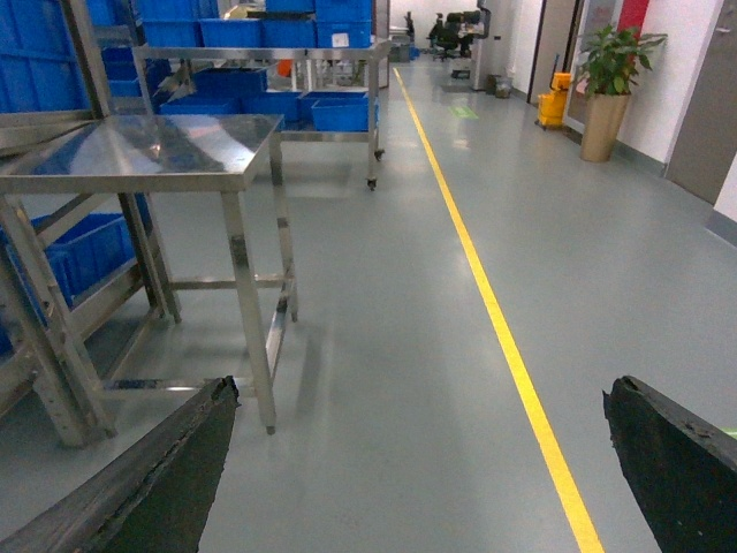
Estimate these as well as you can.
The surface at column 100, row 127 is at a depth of 51.5 inches.
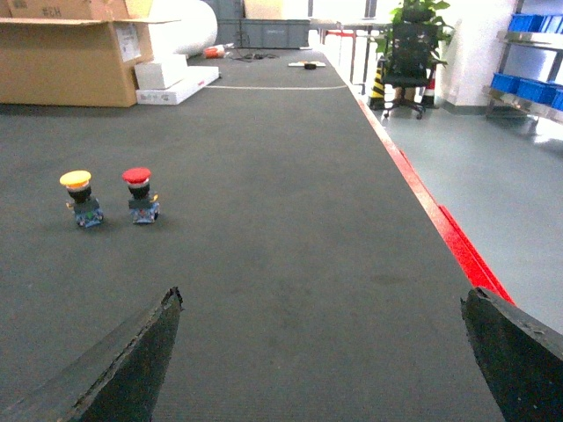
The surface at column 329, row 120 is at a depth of 41.1 inches.
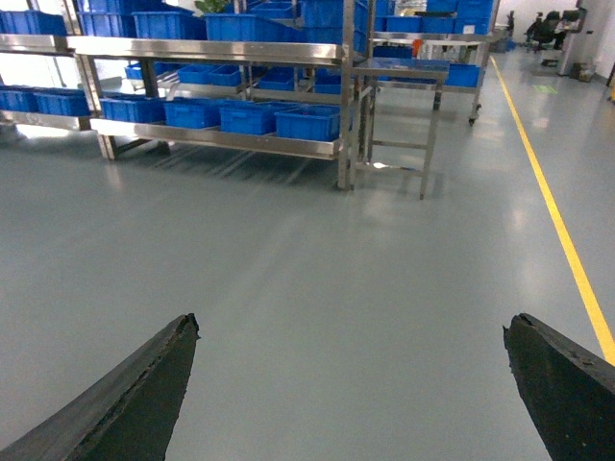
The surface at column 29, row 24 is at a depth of 102.6 inches.
